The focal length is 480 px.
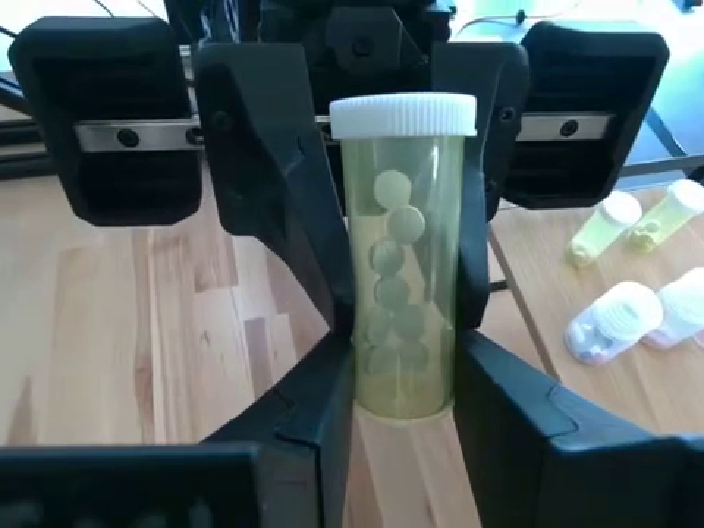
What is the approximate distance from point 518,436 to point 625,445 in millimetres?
23

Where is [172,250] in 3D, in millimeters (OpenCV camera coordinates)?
(-189, -15, 503)

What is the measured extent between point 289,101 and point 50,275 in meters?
0.452

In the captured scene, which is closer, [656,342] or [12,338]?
[656,342]

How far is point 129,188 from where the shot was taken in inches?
6.55

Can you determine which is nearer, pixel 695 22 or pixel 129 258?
pixel 129 258

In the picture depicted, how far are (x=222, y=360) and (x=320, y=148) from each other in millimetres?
364

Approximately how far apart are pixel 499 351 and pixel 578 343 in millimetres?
258

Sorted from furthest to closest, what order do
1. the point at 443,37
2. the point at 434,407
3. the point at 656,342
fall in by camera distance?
the point at 656,342
the point at 443,37
the point at 434,407

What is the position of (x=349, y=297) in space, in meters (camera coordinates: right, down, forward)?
(0.000, 0.007, 0.102)

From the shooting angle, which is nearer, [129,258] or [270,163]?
[270,163]

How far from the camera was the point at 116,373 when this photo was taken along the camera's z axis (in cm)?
43.2

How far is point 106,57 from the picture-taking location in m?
0.136

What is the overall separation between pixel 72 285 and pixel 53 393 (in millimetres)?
109

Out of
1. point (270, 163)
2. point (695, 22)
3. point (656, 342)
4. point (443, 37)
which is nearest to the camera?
point (270, 163)

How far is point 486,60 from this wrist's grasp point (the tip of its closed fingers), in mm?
91

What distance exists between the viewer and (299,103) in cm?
12.8

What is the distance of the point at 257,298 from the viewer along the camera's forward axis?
483 mm

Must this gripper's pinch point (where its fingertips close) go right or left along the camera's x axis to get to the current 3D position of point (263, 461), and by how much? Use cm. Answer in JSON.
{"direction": "left", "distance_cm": 1.9}

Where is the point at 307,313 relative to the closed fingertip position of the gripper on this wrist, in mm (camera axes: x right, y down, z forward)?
(-57, 31, 370)

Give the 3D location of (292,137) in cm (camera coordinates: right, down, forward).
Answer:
(-1.5, -3.3, 12.3)

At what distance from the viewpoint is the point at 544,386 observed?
7.4cm

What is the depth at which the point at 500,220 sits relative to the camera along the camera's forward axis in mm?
376

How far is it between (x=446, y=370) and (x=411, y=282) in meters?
0.020

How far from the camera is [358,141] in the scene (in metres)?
0.091

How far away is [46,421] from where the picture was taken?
406 millimetres

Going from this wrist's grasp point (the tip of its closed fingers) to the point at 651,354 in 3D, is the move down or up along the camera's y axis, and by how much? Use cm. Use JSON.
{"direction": "down", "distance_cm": 4.5}
